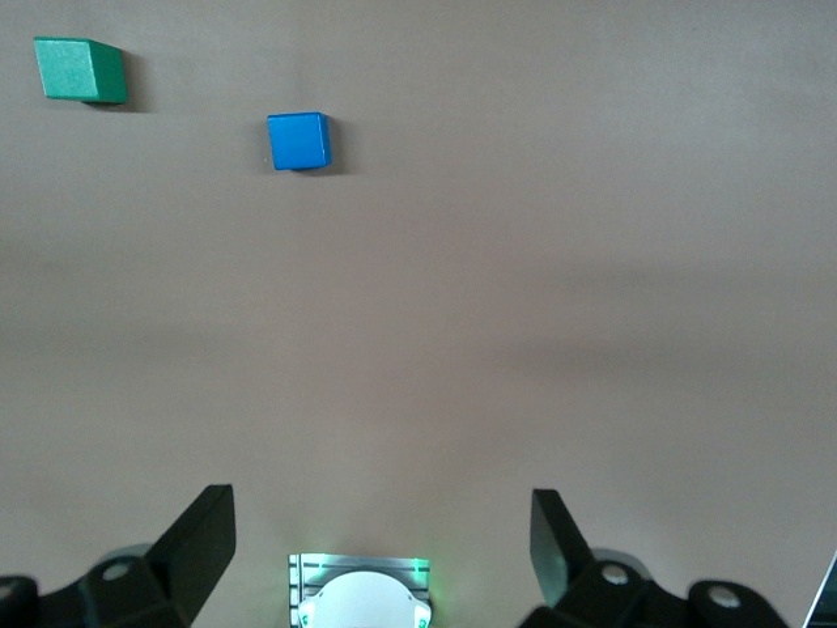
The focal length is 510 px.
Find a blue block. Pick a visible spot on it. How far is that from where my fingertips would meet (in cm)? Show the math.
Where the fingertips would meet: pixel (388, 500), depth ≈ 16.4 cm
Blue block: pixel (301, 144), depth ≈ 47.9 cm
Ahead = object depth - fingertip depth = 47.9 - 16.4 = 31.5 cm
Right of the fingertips ≈ -10.4 cm
Down from the fingertips ≈ -22.3 cm
Total distance = sqrt(ahead^2 + right^2 + down^2) = sqrt(31.5^2 + (-10.4)^2 + (-22.3)^2) = 40.0 cm
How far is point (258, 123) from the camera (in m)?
0.513
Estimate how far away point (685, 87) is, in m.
0.511
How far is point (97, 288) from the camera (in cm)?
56.7
